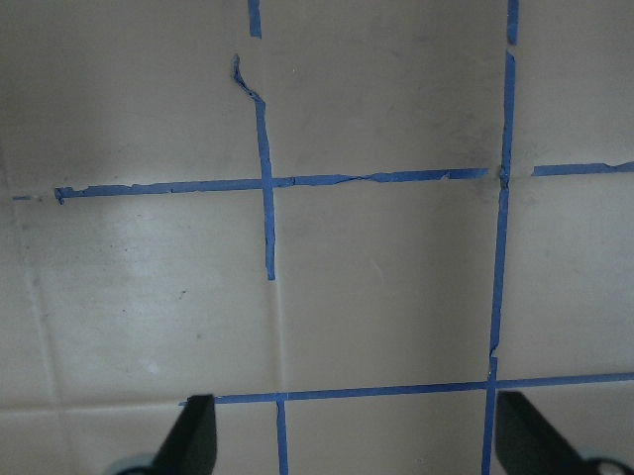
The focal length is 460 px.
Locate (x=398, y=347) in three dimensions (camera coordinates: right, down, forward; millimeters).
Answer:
(83, 125, 504)

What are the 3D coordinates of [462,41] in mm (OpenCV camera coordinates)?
(130, -181, 428)

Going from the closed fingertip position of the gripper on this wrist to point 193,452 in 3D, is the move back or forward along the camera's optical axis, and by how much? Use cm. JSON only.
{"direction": "back", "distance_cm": 3.9}

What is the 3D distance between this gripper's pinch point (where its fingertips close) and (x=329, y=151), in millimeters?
322

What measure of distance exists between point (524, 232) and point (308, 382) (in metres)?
0.284

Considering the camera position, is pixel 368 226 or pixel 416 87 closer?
pixel 416 87

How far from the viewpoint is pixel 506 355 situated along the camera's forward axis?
512 mm

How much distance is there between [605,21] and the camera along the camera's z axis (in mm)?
429

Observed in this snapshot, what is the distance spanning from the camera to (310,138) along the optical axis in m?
0.445

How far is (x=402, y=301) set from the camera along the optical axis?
491mm

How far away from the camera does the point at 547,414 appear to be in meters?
0.532

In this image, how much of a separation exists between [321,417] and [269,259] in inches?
7.72

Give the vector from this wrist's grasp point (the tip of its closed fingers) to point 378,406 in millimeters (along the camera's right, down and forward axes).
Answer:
(53, 136, 362)

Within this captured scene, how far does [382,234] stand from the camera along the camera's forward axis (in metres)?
0.472

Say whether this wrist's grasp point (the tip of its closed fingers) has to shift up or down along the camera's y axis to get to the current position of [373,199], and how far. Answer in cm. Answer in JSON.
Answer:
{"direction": "up", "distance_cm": 9.5}

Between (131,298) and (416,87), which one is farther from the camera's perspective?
(131,298)

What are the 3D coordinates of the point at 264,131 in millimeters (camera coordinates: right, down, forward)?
(-56, -100, 442)

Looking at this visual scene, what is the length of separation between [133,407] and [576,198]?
527mm

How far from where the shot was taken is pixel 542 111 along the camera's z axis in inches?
17.59

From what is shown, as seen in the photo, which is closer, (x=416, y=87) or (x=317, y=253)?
(x=416, y=87)

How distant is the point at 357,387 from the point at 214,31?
0.396 m

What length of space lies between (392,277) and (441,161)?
12.9 cm

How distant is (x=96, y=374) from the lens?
49.9 centimetres

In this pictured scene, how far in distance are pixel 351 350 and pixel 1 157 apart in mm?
402

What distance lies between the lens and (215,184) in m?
0.453
